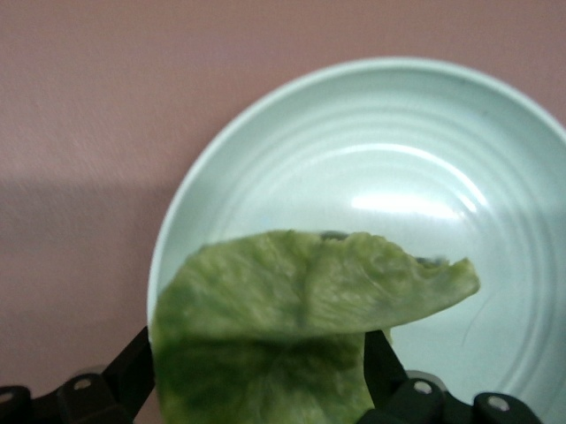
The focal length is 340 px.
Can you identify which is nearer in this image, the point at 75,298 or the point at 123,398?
the point at 123,398

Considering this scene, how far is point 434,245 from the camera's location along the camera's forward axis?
166 millimetres

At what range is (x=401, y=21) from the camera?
0.532 ft

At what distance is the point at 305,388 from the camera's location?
153 millimetres

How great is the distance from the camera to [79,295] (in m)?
0.156

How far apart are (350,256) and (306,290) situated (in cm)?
2.4

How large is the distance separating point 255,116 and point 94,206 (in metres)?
0.085

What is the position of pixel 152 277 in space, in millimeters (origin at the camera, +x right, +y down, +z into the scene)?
(-55, 25, 140)

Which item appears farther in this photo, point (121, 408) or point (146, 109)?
point (146, 109)

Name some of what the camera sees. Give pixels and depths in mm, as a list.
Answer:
- lettuce [291,335]: 152 mm
- mint plate [424,150]: 162 mm

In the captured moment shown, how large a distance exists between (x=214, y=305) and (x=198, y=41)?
11.9 cm

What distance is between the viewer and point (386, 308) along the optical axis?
0.492 ft

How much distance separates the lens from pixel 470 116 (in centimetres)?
15.5

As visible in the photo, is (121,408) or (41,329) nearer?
(121,408)

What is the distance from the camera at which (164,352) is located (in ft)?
0.469

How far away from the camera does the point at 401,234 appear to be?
164mm

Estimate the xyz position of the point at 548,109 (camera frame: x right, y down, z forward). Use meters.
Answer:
(0.132, -0.053, 0.171)

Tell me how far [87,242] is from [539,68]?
0.767 feet
